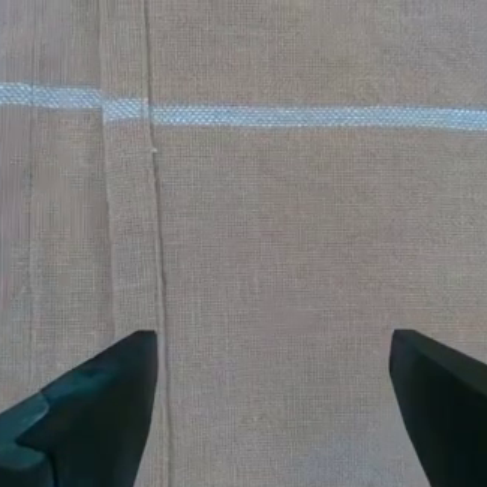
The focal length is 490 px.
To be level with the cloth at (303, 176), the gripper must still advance 2.5 inches.
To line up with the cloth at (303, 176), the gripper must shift right.
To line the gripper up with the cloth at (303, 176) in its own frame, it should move 0.4 inches to the right and 1.1 inches up.
